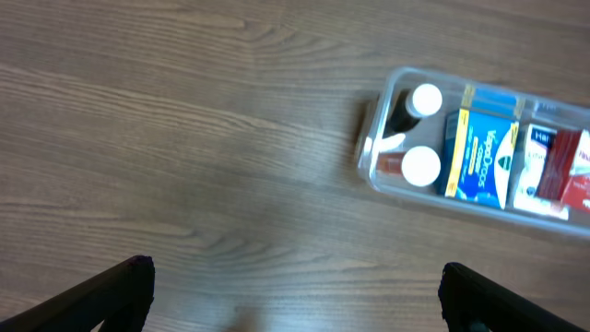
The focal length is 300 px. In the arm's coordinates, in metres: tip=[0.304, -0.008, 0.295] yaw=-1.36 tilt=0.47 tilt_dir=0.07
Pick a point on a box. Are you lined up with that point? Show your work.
Box: pixel (480, 135)
Going straight down, the gripper lands at: (279, 193)
Offset right in the picture: about 0.251 m
Offset up in the picture: about 0.076 m
Picture right, in the arm's axes = (cos(yaw), sin(yaw)) = (cos(-1.36), sin(-1.36)) = (0.209, -0.978)
Picture up, in the arm's axes = (-sin(yaw), cos(yaw)) = (0.978, 0.209)
Move = offset right * picture right + offset up * picture up = 0.251 * (0.209, -0.978) + 0.076 * (0.978, 0.209) = (0.127, -0.230) m
Target = tip + move = (0.304, -0.008) + (0.127, -0.230) = (0.431, -0.238) m
Distance to move = sqrt(0.127^2 + (-0.230)^2) = 0.263 m
Lined up (within 0.02 m)? 0.263 >= 0.02, so no
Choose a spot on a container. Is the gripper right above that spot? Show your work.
Container: pixel (529, 109)
Going straight down, the gripper lands at: (279, 193)
Offset right in the picture: about 0.278 m
Offset up in the picture: about 0.101 m
Picture right, in the arm's axes = (cos(yaw), sin(yaw)) = (cos(-1.36), sin(-1.36)) = (0.209, -0.978)
Picture up, in the arm's axes = (-sin(yaw), cos(yaw)) = (0.978, 0.209)
Move = offset right * picture right + offset up * picture up = 0.278 * (0.209, -0.978) + 0.101 * (0.978, 0.209) = (0.157, -0.251) m
Target = tip + move = (0.304, -0.008) + (0.157, -0.251) = (0.461, -0.259) m
Distance to move = sqrt(0.157^2 + (-0.251)^2) = 0.296 m
Lined up (within 0.02 m)? 0.296 >= 0.02, so no
